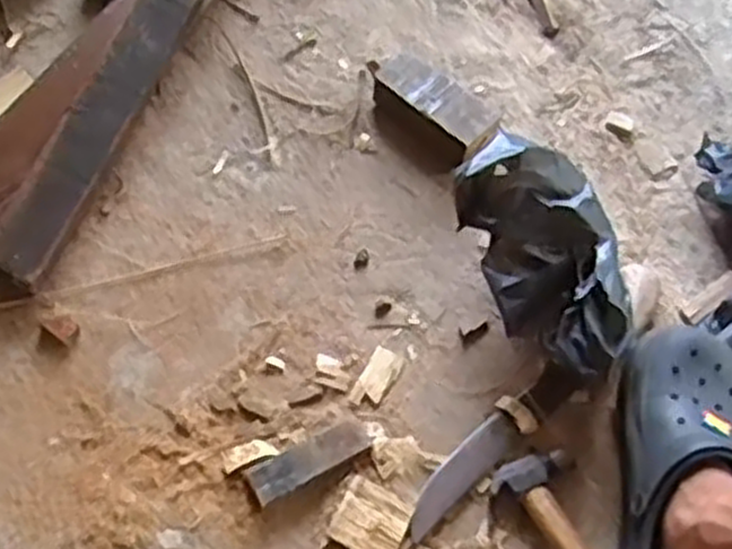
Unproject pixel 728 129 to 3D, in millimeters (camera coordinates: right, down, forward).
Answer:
(409, -164, 1003)

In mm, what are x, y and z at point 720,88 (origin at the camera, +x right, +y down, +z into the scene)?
(411, -216, 1030)

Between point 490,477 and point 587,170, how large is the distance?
36.6 cm

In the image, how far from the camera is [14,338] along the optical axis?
0.824 metres

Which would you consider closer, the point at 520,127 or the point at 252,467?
the point at 252,467

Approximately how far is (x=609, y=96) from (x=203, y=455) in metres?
0.612

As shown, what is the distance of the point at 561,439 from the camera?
793 mm

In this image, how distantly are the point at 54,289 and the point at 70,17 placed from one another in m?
0.347

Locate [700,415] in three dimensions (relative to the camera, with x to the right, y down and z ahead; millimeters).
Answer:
(280, 118, 742)

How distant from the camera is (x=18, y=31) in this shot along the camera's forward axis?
98.9cm

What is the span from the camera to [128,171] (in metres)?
0.917

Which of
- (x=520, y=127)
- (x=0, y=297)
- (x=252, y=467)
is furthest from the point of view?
(x=520, y=127)

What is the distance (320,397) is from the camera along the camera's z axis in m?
0.809

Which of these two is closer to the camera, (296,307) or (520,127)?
(296,307)

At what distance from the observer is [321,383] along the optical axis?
0.816 meters

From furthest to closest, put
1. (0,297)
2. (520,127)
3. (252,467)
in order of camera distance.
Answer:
(520,127) → (0,297) → (252,467)

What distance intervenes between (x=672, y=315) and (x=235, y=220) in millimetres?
452

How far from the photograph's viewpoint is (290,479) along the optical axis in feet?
2.457

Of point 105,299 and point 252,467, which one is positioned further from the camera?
point 105,299

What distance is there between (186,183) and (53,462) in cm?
31.3

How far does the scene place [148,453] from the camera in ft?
2.543

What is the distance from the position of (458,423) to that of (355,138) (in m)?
0.328

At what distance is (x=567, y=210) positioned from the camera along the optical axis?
2.517 feet
